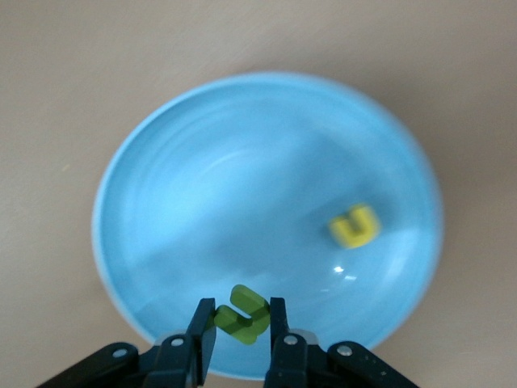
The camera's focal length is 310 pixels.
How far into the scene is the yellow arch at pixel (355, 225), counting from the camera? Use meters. 0.194 m.
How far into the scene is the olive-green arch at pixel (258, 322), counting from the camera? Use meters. 0.149 m.
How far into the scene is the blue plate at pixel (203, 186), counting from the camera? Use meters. 0.191 m.
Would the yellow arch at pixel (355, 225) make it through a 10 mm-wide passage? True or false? False.
